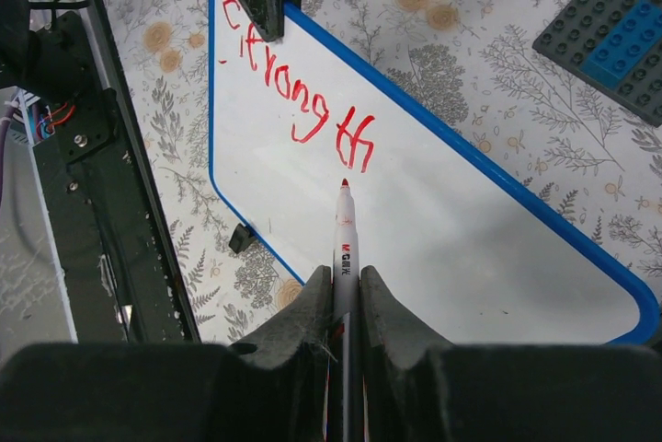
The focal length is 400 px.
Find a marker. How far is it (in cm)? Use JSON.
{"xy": [346, 378], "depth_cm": 10.5}
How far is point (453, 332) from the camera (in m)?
0.241
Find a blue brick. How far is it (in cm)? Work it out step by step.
Position in the image: (644, 27)
Opposite edges: (613, 29), (642, 56)
Size in the image = sqrt((642 - 613)**2 + (56 - 29)**2) = 40 px
Physical size ~ 3.2 cm
Depth = focal length * physical size / size in the image = 400 * 3.2 / 40 = 32.0 cm
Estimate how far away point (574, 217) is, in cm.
33.2
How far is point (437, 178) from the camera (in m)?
0.196
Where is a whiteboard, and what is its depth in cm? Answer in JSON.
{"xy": [497, 273], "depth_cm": 19.8}
